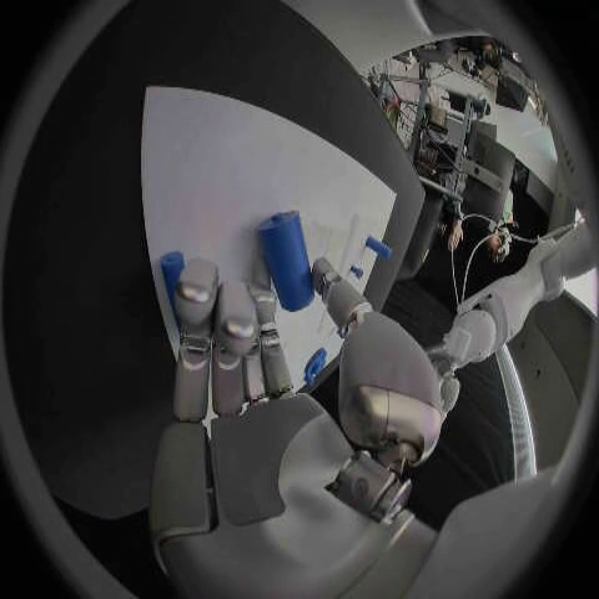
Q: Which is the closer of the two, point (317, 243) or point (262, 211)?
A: Point (262, 211)
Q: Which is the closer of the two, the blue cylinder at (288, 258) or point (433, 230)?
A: The blue cylinder at (288, 258)
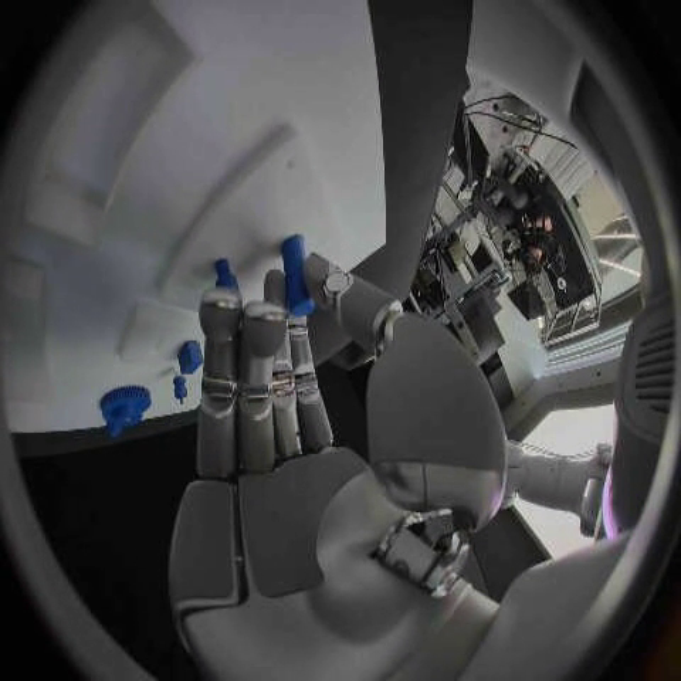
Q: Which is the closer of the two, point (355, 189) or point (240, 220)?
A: Point (240, 220)
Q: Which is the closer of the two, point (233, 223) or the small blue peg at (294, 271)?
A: Point (233, 223)
